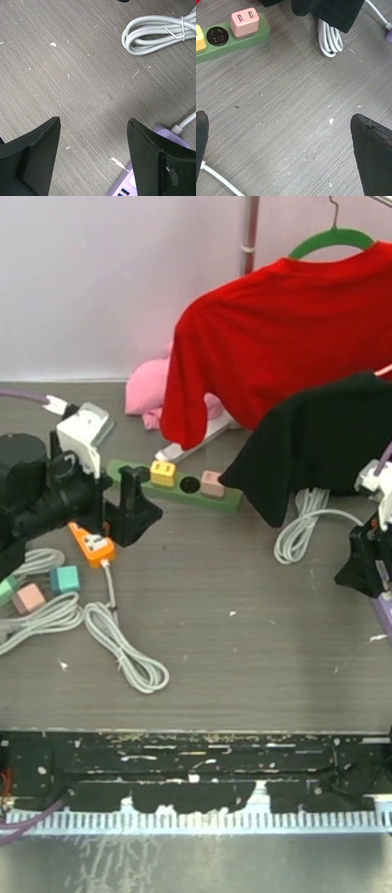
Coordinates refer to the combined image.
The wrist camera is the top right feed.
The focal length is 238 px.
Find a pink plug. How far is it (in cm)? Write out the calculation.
Pixel: (245, 22)
Edges: (231, 27), (259, 19)
Size in pixels = sqrt((259 - 231)^2 + (27 - 19)^2) = 29 px
Real size ≈ 4.5 cm
Depth = focal length * real size / size in pixels = 238 * 4.5 / 29 = 36.9 cm
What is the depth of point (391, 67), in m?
0.484
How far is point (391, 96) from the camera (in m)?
0.463
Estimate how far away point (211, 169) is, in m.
0.352
